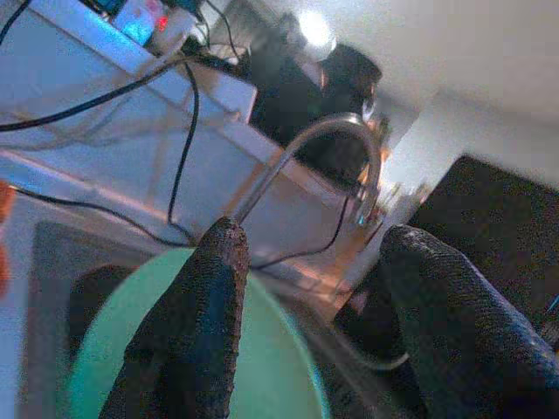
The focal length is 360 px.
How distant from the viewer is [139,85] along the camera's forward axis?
1.426 feet

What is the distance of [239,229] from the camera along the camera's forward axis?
0.100 meters

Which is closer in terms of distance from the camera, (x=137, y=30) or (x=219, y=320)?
(x=219, y=320)

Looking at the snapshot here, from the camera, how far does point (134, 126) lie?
47.0cm

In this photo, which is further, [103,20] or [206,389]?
[103,20]

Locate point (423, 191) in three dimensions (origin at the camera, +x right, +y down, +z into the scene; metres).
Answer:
(0.276, -0.037, 0.689)

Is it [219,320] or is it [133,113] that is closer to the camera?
[219,320]

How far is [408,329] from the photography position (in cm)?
7.9

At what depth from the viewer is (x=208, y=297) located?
2.67 inches

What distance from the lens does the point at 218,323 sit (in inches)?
2.72

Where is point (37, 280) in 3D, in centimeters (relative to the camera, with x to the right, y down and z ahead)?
(-23.5, 6.7, 33.8)

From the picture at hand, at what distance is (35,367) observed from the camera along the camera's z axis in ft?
0.870

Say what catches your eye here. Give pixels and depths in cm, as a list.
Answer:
- curved tap (374, 155): 43.2 cm

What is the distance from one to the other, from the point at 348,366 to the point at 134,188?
461 millimetres

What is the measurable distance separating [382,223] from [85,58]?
23.23 inches

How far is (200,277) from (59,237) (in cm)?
41.4

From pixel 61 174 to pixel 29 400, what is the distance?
301mm

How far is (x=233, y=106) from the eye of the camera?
486 millimetres
